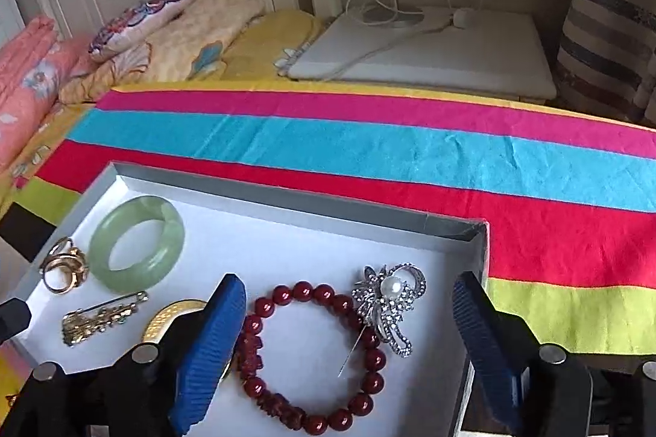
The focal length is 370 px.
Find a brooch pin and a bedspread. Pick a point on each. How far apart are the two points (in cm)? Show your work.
Brooch pin: pixel (382, 296), depth ≈ 17.8 cm
Bedspread: pixel (637, 245), depth ≈ 18.9 cm
Offset across the image ≈ 17.3 cm
Depth offset = 18.9 - 17.8 = 1.1 cm
Distance = sqrt(offset across the image^2 + depth offset^2) = sqrt(17.3^2 + 1.1^2) = 17.3 cm
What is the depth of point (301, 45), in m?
0.829
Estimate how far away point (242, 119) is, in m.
0.337
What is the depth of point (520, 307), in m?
0.179
